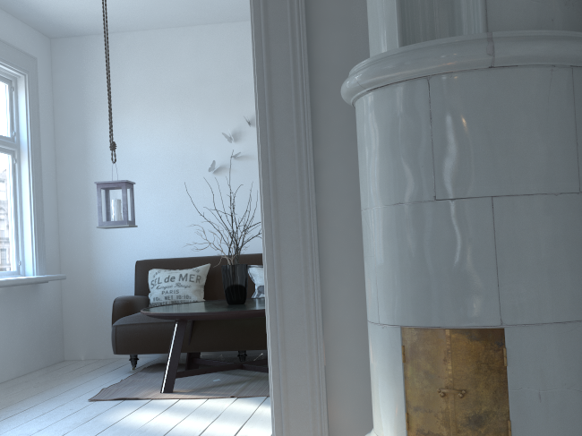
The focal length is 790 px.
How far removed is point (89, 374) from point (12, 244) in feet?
3.96

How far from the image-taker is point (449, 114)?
1.97 m

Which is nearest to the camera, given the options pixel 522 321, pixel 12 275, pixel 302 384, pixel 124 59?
pixel 522 321

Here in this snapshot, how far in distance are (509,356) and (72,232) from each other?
18.1 feet

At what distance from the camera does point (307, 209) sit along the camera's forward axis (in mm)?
2565

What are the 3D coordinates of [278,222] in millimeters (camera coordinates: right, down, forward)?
(-39, 15, 2580)

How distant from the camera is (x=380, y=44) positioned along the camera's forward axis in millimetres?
2204

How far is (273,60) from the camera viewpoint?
2.60 m

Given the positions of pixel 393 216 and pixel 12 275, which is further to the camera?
pixel 12 275

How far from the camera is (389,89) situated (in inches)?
81.8

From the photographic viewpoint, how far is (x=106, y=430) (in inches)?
155

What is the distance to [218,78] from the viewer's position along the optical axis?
6759 mm

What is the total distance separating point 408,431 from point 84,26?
548 cm

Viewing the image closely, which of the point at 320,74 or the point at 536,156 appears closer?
the point at 536,156

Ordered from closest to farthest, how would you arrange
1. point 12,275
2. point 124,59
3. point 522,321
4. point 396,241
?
point 522,321 → point 396,241 → point 12,275 → point 124,59

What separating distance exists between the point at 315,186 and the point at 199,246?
4232 millimetres

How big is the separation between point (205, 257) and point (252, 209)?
22.5 inches

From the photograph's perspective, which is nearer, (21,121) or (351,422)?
(351,422)

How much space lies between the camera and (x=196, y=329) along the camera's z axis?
5705mm

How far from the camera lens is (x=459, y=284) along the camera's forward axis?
6.39 feet

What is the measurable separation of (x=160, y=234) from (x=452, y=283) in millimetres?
5049

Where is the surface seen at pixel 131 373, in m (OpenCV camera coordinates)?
(-1.18, 1.15, 5.83)

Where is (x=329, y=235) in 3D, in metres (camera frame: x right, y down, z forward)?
(0.13, 0.06, 2.61)
